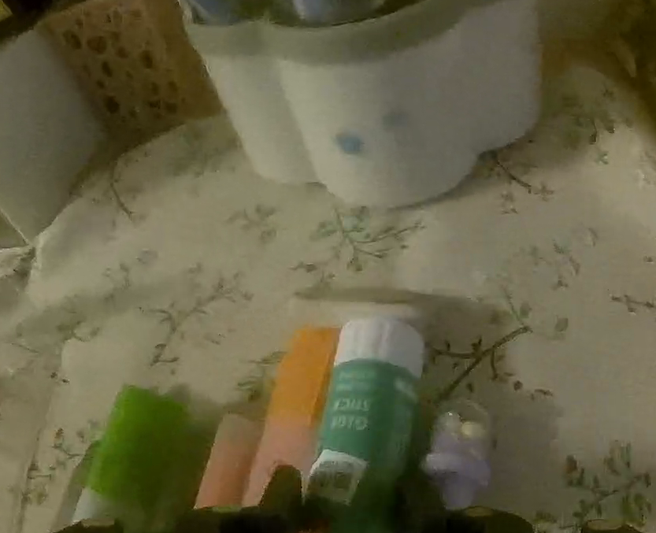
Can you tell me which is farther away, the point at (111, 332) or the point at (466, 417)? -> It's the point at (111, 332).
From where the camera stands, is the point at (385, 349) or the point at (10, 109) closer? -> It looks like the point at (385, 349) is nearer.
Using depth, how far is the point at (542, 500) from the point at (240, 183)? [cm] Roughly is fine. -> I'd say 20 cm.
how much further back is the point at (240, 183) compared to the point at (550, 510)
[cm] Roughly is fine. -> By about 13 cm.
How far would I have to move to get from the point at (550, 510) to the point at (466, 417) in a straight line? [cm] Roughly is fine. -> Approximately 4 cm.
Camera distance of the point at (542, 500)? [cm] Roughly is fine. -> Close to 16 cm.
